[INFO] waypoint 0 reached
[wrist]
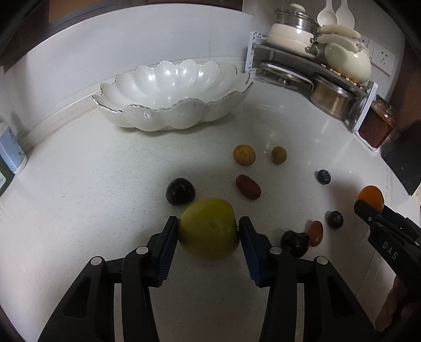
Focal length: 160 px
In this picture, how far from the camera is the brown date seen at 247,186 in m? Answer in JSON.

{"value_m": 0.166}

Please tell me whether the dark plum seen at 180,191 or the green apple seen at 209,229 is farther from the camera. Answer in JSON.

{"value": "dark plum"}

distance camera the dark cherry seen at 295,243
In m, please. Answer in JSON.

{"value_m": 0.118}

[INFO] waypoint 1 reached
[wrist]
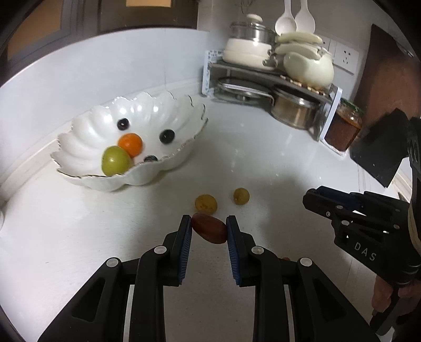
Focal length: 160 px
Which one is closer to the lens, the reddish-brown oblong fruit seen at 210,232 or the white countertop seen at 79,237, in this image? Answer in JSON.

{"value": "reddish-brown oblong fruit"}

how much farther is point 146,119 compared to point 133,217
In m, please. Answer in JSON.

{"value_m": 0.142}

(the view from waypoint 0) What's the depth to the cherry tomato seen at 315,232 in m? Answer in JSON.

{"value_m": 0.132}

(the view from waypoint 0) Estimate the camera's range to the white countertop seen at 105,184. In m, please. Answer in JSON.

{"value_m": 0.174}

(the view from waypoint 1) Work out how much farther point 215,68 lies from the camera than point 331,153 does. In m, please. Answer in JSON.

{"value_m": 0.103}

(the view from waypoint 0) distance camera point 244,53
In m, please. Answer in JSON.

{"value_m": 0.451}

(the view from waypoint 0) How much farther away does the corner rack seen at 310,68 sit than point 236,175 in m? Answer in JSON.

{"value_m": 0.235}

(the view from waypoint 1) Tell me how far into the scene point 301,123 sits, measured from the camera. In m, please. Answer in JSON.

{"value_m": 0.391}

